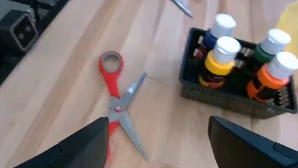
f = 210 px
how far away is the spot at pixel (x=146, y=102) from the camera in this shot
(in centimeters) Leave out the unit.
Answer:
30.5
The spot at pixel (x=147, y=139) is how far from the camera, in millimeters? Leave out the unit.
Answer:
273
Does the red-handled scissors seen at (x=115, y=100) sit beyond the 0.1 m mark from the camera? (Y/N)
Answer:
Y
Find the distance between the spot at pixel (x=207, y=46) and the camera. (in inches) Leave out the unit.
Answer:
11.5
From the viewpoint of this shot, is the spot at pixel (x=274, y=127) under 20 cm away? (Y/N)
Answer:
N
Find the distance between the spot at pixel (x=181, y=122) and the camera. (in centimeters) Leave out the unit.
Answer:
29.4
